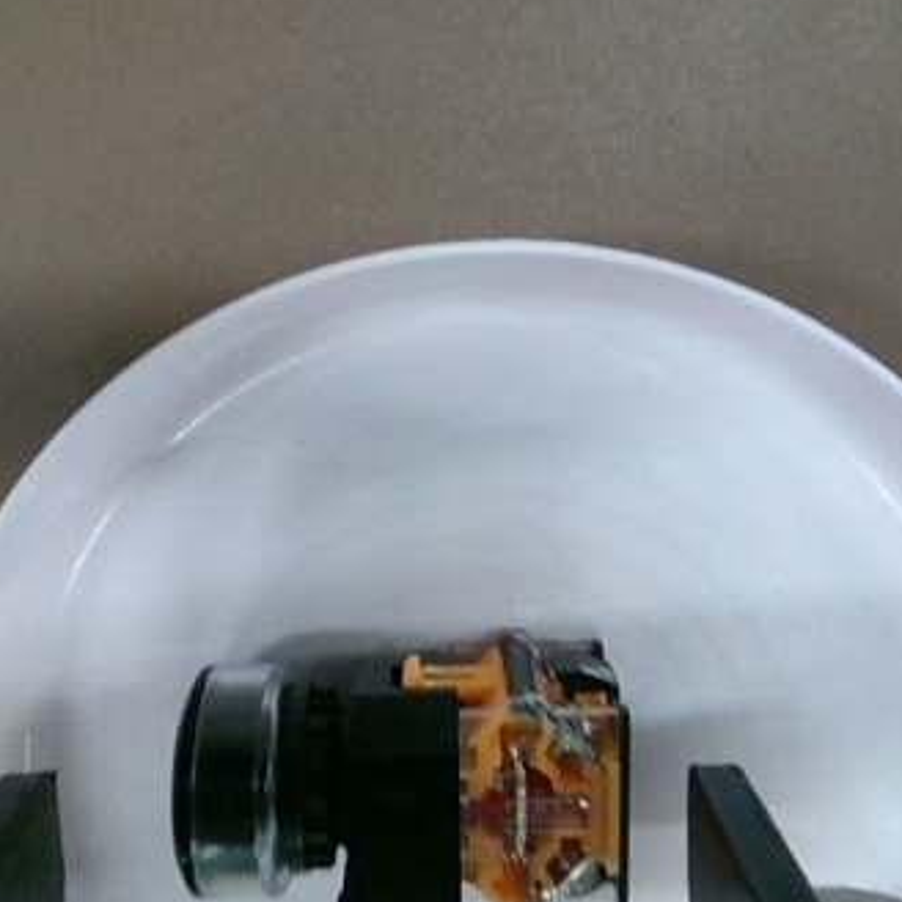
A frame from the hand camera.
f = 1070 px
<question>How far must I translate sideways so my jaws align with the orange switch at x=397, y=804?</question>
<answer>Right by 0.4 cm</answer>
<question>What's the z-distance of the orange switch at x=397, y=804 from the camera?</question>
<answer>15.8 cm</answer>
